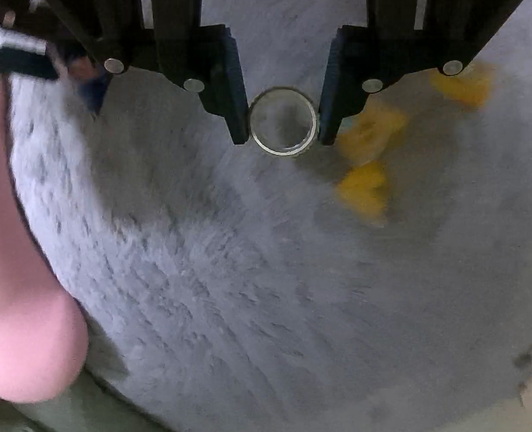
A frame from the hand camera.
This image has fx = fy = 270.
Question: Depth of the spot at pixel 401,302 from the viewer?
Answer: 229 mm

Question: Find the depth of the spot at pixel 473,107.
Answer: 149 mm

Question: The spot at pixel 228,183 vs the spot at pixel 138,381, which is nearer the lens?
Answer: the spot at pixel 228,183

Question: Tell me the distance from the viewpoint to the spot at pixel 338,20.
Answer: 137 mm

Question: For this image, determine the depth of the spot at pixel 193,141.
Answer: 178 mm

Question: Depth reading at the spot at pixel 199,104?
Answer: 167 mm

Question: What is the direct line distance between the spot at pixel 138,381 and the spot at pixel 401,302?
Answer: 384 mm

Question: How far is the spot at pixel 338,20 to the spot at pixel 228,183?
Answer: 136 mm

